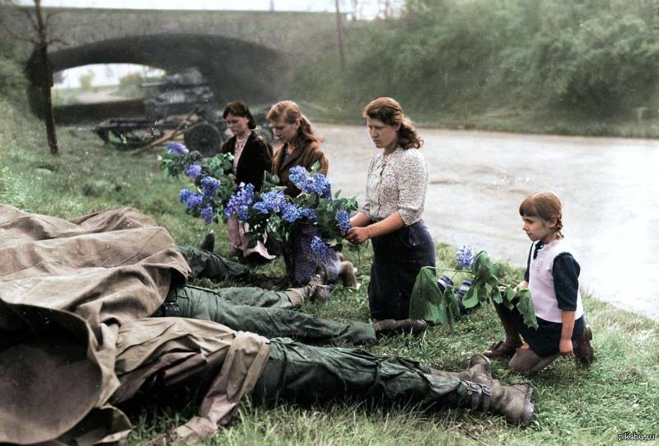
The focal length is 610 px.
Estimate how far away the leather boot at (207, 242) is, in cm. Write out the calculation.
Endpoints: (209, 232), (209, 252)
Real size: about 15.6 cm
Apparent size = 252 - 232 = 20 px
Distance from the camera = focal length * real size / apparent size = 610 * 15.6 / 20 = 475.8 cm
